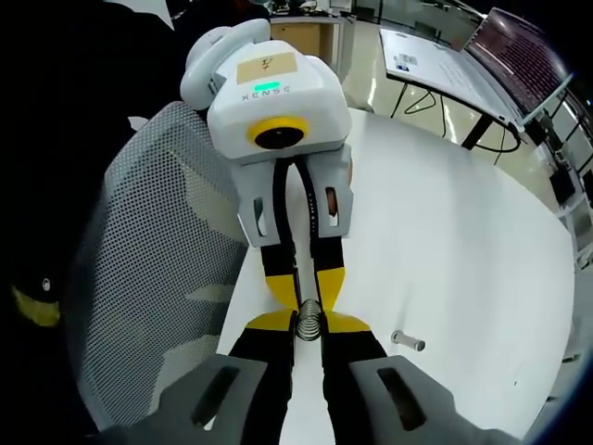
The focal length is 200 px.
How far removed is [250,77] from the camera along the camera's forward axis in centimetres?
6.1

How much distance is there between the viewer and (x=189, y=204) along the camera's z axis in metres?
0.183

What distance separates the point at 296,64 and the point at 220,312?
11.10 inches

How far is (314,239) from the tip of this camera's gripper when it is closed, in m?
0.053

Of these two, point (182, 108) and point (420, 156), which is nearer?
point (182, 108)

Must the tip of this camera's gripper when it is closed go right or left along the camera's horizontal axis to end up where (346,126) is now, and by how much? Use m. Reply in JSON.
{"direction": "right", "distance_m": 0.018}

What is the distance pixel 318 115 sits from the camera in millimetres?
71

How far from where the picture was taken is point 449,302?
19.5 cm

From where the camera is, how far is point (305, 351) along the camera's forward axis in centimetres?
18.9

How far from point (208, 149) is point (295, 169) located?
132 mm

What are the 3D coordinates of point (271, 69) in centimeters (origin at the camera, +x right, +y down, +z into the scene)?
(-1.3, -6.3, 6.0)

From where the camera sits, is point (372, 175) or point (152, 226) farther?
point (372, 175)

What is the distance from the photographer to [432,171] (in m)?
0.270

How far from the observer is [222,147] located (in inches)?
3.36

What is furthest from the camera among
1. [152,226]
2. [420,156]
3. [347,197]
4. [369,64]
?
[369,64]

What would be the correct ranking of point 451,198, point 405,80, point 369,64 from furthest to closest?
point 369,64 > point 451,198 > point 405,80

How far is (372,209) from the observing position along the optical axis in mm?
249

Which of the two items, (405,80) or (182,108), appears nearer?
(182,108)

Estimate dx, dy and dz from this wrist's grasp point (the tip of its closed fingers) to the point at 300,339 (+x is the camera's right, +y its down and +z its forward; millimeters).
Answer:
(-7, 67, 70)

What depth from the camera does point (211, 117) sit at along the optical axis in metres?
0.065

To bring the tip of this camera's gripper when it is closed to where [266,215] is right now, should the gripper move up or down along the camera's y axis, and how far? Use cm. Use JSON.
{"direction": "up", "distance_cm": 6.9}

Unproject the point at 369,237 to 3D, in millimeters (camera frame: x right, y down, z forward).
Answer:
(82, 15, 235)

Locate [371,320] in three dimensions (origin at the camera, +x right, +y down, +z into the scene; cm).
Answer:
(7.8, 11.0, 19.9)

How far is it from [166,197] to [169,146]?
0.050 m

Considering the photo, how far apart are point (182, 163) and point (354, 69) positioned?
238.3cm

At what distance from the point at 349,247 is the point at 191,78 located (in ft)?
0.736

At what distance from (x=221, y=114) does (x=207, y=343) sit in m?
0.277
